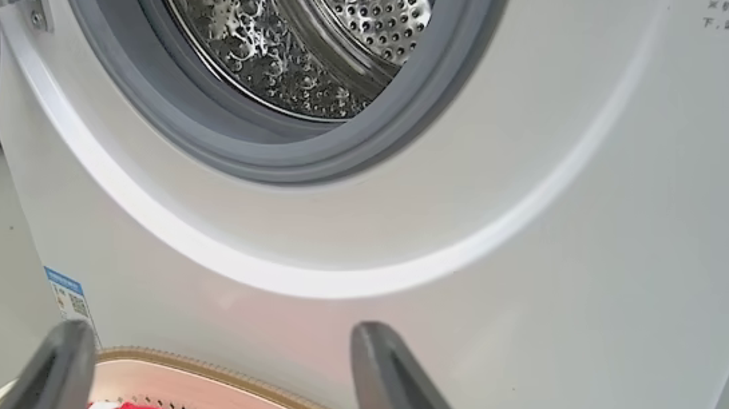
### Please determine how far apart pixel (x=15, y=92) and pixel (x=446, y=163) are. (Unit: cm)
approximately 37.3 cm

### What's the distance from my viewpoint to pixel (x=15, y=92), in cm?
approximately 53.5 cm

### Distance, pixel (x=658, y=202) to pixel (x=495, y=324), in cm?
approximately 10.8 cm

### the depth at pixel (x=495, y=324), in cm?
approximately 39.5 cm

### Would you say pixel (x=658, y=202) sits under 15 cm away from the camera?
no

### Depth of pixel (x=149, y=337) from the viewer, in cm?
approximately 58.5 cm

### Assess if pixel (x=446, y=163) is at a larger distance from the camera than pixel (x=717, y=199).
yes

